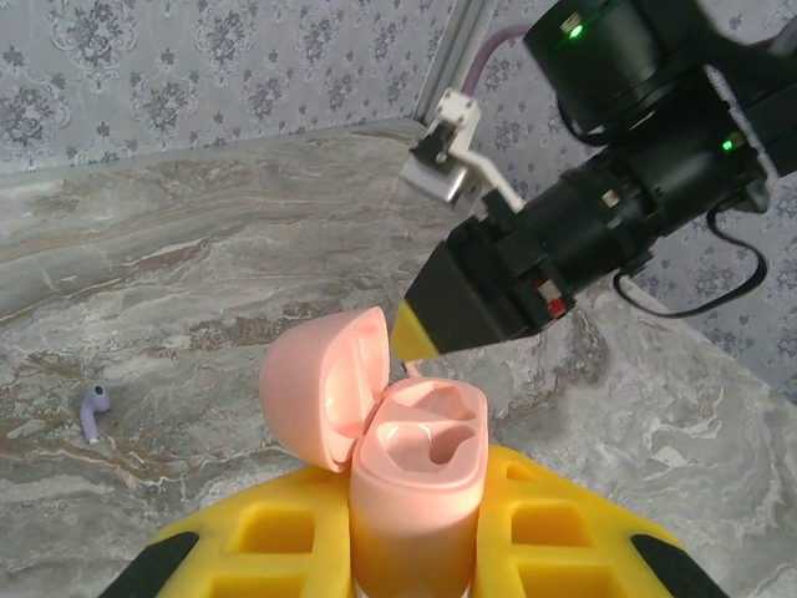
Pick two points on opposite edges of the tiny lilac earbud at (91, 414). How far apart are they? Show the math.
Actual span ≈ 2.7 cm
Endpoints: (85, 434), (102, 386)
Span in the image = √((102 - 85)² + (434 - 386)²) = 51 px
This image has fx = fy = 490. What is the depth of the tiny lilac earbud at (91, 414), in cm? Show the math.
Depth = focal length · actual span / span in the image = 490 · 2.7 / 51 = 25.9 cm
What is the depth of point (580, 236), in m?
0.238
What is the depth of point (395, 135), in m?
0.673
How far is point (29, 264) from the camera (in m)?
0.329
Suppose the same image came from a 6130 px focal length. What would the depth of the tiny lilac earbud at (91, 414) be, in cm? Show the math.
Depth = focal length · actual span / span in the image = 6130 · 2.7 / 51 = 324.5 cm
